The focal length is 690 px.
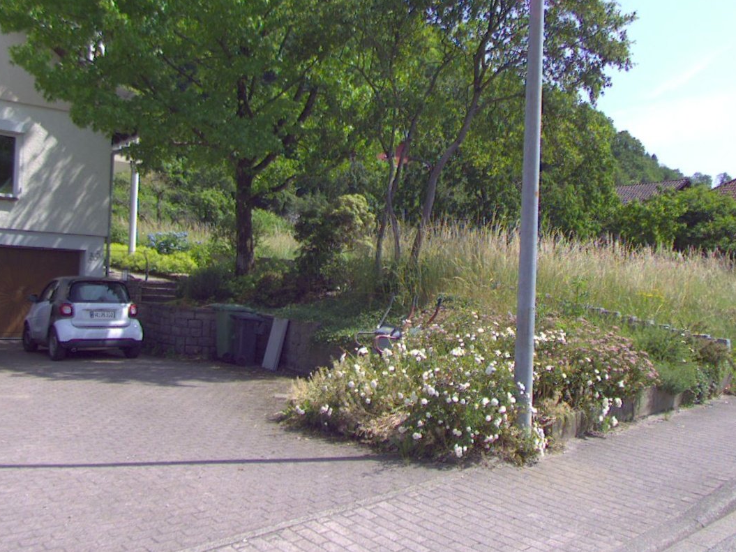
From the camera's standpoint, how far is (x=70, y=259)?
16663 mm

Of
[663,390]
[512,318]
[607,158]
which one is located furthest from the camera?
[607,158]

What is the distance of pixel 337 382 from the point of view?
6.75 metres

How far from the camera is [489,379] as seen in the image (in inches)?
236

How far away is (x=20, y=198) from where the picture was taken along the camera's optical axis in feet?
51.2

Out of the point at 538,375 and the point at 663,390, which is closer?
the point at 538,375

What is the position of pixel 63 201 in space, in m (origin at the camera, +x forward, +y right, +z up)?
(16.17, -7.34, 1.74)

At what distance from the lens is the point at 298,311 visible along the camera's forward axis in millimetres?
12331

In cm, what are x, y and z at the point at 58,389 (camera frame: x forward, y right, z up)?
(870, -403, -142)

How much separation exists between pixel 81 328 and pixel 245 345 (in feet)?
9.90

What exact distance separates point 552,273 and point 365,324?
291 centimetres

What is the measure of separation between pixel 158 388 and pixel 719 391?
22.7ft

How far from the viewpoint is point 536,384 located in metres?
6.38

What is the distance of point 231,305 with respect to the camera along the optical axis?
12.8 metres

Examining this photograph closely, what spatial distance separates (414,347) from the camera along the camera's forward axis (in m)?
7.54

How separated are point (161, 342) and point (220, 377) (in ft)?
12.7

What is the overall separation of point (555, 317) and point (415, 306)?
1.79 m

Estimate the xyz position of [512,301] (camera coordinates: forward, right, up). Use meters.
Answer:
(10.57, 2.14, -0.36)

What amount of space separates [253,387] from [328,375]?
2913 millimetres

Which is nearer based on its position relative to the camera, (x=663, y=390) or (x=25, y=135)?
(x=663, y=390)

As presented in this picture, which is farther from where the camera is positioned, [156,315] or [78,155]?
[78,155]

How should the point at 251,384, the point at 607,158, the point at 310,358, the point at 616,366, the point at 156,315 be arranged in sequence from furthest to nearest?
the point at 607,158, the point at 156,315, the point at 310,358, the point at 251,384, the point at 616,366

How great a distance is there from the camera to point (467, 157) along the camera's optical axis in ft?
47.3
